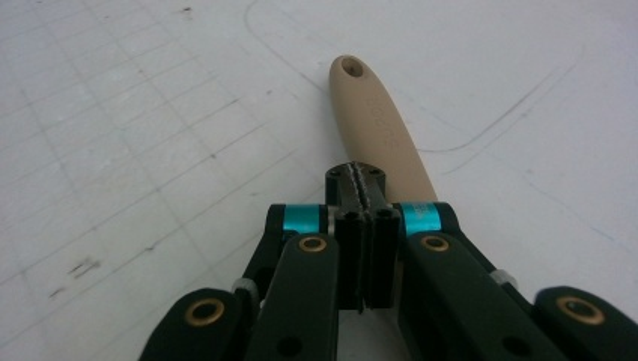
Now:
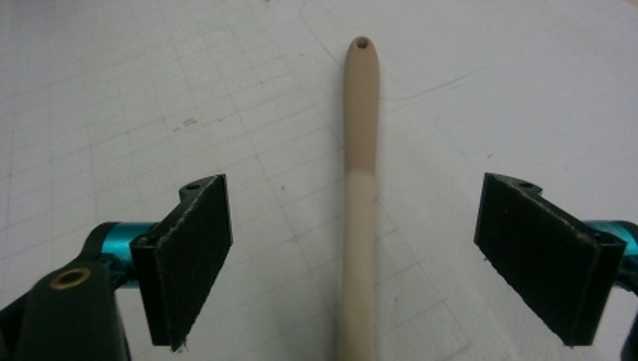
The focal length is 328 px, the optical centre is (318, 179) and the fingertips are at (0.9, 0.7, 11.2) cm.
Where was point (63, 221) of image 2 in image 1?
out of view
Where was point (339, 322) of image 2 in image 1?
out of view
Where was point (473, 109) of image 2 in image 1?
[568, 146]
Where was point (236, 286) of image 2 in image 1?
out of view
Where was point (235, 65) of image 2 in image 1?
[156, 128]
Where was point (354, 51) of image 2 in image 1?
[346, 81]
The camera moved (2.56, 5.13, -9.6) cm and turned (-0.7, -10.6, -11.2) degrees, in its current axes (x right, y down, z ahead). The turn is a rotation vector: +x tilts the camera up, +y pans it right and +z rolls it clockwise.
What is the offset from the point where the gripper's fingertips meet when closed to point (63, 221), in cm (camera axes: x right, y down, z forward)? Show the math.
In image 1: out of view, so can't triangulate
Depth ≈ 18.0 cm
Right of the camera = (x − centre x) × depth / focal length = (63 − 318) × 18.0 / 328 = -14.0 cm
Down from the camera = (y − centre y) × depth / focal length = (221 − 179) × 18.0 / 328 = 2.3 cm
From the fingertips = (right, down, depth) − fingertips = (-14.0, 2.3, 18.0) − (0.9, 0.7, 11.2) = (-14.9, 1.6, 6.8) cm
If I closed now, would that point be between the fingertips? no
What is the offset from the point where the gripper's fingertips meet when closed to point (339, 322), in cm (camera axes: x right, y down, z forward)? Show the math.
In image 1: out of view, so can't triangulate
Depth ≈ 14.3 cm
Right of the camera = (x − centre x) × depth / focal length = (339 − 318) × 14.3 / 328 = 0.9 cm
Down from the camera = (y − centre y) × depth / focal length = (322 − 179) × 14.3 / 328 = 6.2 cm
From the fingertips = (right, down, depth) − fingertips = (0.9, 6.2, 14.3) − (0.9, 0.7, 11.2) = (0.0, 5.5, 3.1) cm
If I closed now, would that point be between the fingertips? no
